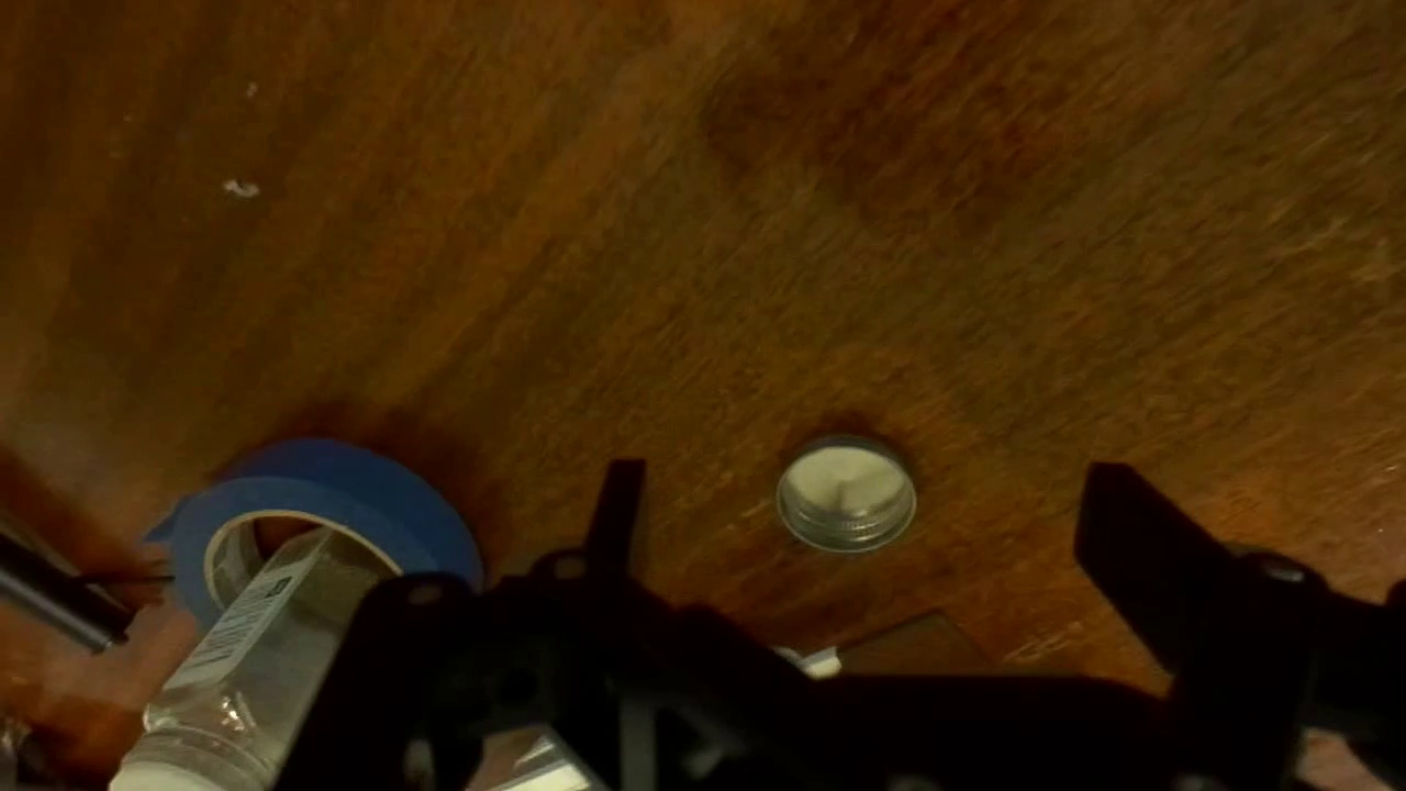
How far is the small round metal lid seen at (845,494) from me, looking through this camera, in millimeters? Use a full sentence.
Measured from the camera, the small round metal lid seen at (845,494) is 269 millimeters away.
please estimate depth for the tape seen at (363,490)
In millimeters, please. Use a full sentence.
In this image, the depth of the tape seen at (363,490) is roughly 274 millimeters.
Could you tell me the width of the small round metal lid seen at (845,494), in millimeters? Use a full sentence.
The true width of the small round metal lid seen at (845,494) is 46 millimeters.
Between the tape seen at (363,490) and the small round metal lid seen at (845,494), what's the distance, in millimeters? Use a full sentence.
The tape seen at (363,490) and the small round metal lid seen at (845,494) are 163 millimeters apart.
